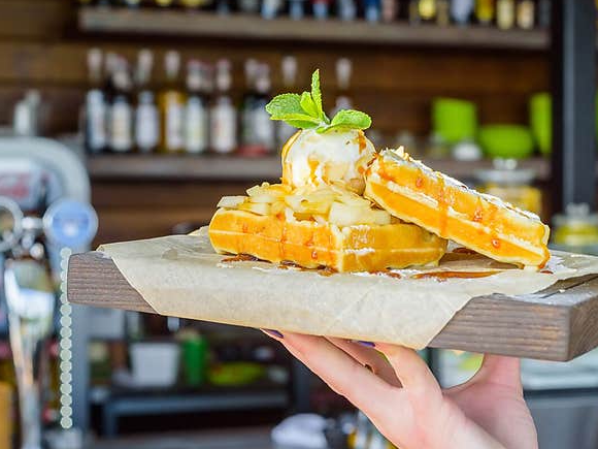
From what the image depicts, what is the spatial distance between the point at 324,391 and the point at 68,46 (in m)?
1.48

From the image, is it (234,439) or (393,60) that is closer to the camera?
(234,439)

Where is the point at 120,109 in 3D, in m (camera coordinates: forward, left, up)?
(3.58, 0.58, 0.37)

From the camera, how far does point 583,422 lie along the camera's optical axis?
2267mm

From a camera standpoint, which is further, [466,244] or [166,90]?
[166,90]

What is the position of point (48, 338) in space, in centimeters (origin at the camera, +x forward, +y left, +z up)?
(222, 50, -23)

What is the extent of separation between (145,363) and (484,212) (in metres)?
2.60

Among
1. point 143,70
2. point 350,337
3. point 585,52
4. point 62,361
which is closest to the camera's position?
point 350,337

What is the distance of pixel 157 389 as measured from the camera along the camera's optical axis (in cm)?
340

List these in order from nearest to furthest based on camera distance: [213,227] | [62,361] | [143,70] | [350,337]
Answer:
[350,337] → [213,227] → [62,361] → [143,70]

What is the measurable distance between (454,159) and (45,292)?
2.05 m

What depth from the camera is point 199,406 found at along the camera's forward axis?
3428 millimetres

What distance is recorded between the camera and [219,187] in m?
4.00

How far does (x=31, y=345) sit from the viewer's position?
217 centimetres

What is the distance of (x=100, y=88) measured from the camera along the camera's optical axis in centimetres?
376

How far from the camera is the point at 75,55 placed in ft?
12.6

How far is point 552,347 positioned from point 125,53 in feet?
10.8

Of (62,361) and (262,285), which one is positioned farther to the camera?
(62,361)

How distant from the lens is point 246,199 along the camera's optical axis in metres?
1.02

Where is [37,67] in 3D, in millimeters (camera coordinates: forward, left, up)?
(3809, 900, 540)

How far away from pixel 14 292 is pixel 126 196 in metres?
1.75

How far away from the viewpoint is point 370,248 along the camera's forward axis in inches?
36.0

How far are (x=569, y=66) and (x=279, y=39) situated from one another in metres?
1.24
